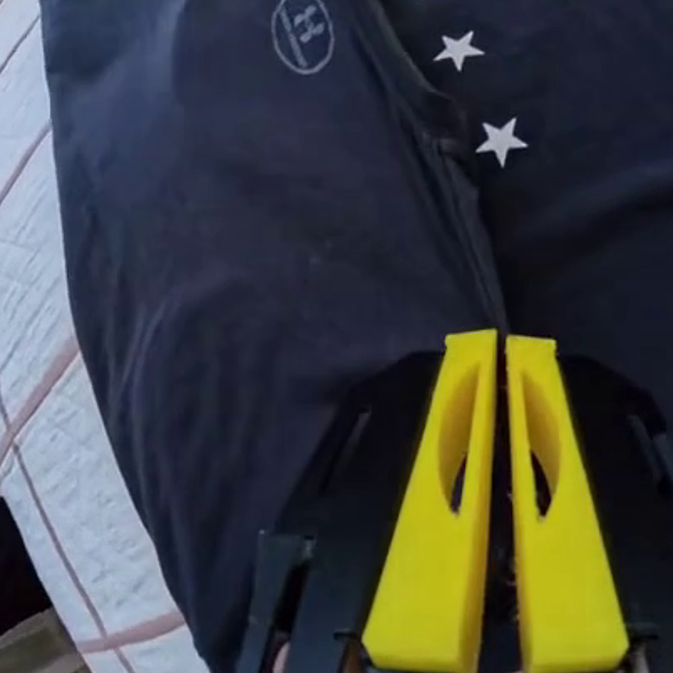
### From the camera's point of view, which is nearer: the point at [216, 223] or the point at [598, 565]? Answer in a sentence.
It looks like the point at [598, 565] is nearer.

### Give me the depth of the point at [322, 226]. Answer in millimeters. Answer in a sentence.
The point at [322, 226] sits about 191 millimetres away.

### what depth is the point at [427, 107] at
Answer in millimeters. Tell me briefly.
About 171 millimetres from the camera.

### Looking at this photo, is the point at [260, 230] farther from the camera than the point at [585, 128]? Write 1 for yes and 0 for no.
1

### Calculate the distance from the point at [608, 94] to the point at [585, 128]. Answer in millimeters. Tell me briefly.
17 millimetres or so.

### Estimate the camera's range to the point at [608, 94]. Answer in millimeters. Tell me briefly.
138 millimetres.

